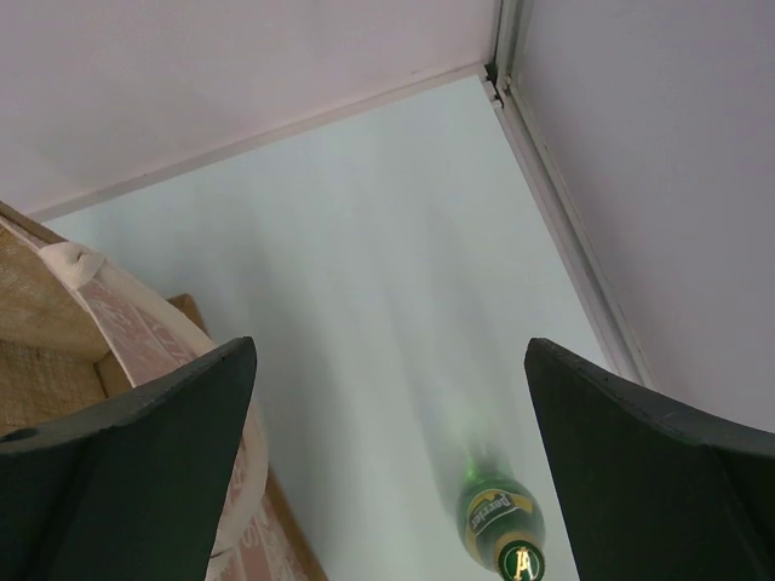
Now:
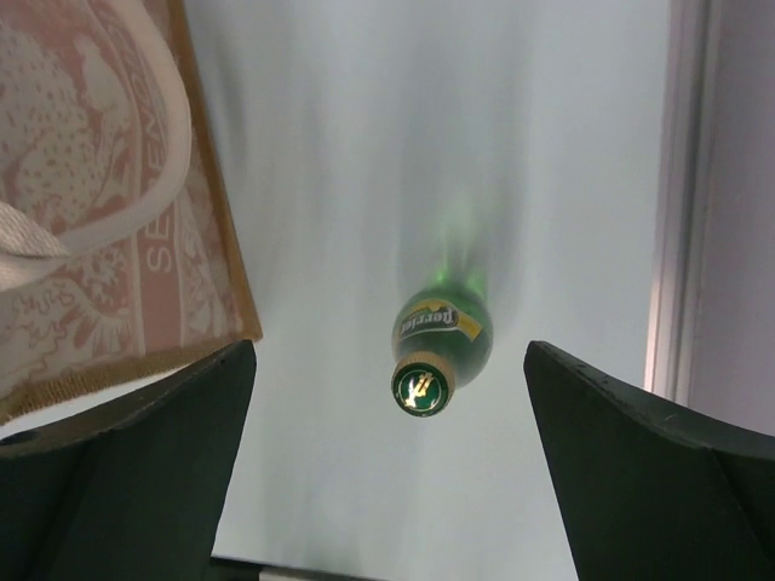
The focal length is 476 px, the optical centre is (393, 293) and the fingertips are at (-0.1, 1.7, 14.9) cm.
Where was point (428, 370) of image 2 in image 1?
[521, 545]
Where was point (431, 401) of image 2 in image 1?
[534, 569]
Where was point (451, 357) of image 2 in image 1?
[526, 529]
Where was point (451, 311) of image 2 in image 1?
[504, 495]
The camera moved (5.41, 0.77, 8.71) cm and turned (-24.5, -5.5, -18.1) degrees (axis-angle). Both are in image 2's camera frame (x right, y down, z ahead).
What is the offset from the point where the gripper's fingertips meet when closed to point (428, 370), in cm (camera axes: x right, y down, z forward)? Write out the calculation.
Match in image 1: (521, 545)
Lens distortion: small
Without the rotation = (521, 545) rotated by (24.5, 5.5, 18.1) degrees = (505, 357)
Parallax in x = 505 - 428 = 77 px
Pixels from centre = 505 - 393 = 112 px
Depth = (focal length * move right - pixels from centre * move ahead) / parallax = (476 * 5.41 - 112 * 8.71) / 77 = (2575.16 - 975.52) / 77 = 1599.64 / 77 = 20.8 cm
Right of the camera = (x - centre x) * depth / focal length = (428 - 393) * 20.8 / 476 = 1.5 cm
Down from the camera = (y - centre y) * depth / focal length = (370 - 293) * 20.8 / 476 = 3.4 cm
Offset = (right, down, depth) - fingertips = (1.5, 3.4, 20.8) - (-0.1, 1.7, 14.9) = (1.6, 1.7, 5.9) cm
Between the fingers? no
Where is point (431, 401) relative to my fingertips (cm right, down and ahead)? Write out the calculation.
Match in image 1: (534, 569)
Lens distortion: small
Without the rotation = (534, 569) rotated by (24.5, 5.5, 18.1) degrees = (507, 377)
Parallax in x = 507 - 431 = 76 px
Pixels from centre = 507 - 393 = 114 px
Depth = (focal length * move right - pixels from centre * move ahead) / parallax = (476 * 5.41 - 114 * 8.71) / 76 = (2575.16 - 992.94) / 76 = 1582.22 / 76 = 20.8 cm
Right of the camera = (x - centre x) * depth / focal length = (431 - 393) * 20.8 / 476 = 1.7 cm
Down from the camera = (y - centre y) * depth / focal length = (401 - 293) * 20.8 / 476 = 4.7 cm
Offset = (right, down, depth) - fingertips = (1.7, 4.7, 20.8) - (-0.1, 1.7, 14.9) = (1.8, 3.0, 5.9) cm
Between the fingers? no
